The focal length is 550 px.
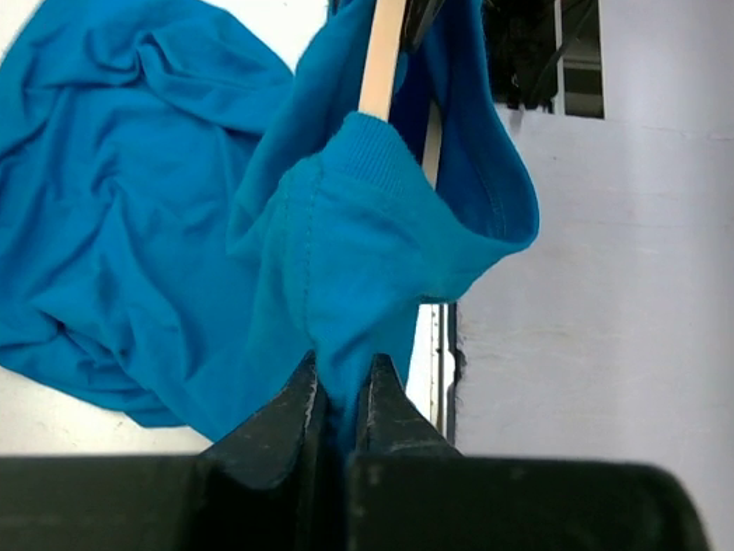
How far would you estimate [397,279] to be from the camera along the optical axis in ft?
0.41

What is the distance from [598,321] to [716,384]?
0.11m

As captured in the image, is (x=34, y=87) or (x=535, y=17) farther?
(x=535, y=17)

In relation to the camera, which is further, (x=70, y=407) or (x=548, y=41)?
(x=548, y=41)

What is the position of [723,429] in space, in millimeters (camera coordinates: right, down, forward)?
(281, 121, 420)

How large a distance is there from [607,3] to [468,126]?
408 millimetres

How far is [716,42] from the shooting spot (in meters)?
0.50

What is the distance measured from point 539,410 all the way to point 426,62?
1.015 ft

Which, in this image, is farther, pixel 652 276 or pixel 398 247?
pixel 652 276

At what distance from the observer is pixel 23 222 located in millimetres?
397

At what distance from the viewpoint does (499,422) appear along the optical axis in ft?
1.33

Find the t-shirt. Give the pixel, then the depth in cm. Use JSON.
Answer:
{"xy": [356, 230], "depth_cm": 12.2}

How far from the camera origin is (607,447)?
40.9 centimetres

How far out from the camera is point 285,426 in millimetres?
92

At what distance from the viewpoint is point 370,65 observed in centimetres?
13.5

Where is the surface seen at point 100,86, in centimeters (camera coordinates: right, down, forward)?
(-20.9, -14.8, 43.8)

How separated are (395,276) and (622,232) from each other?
15.18 inches

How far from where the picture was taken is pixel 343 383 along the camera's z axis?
11.5cm
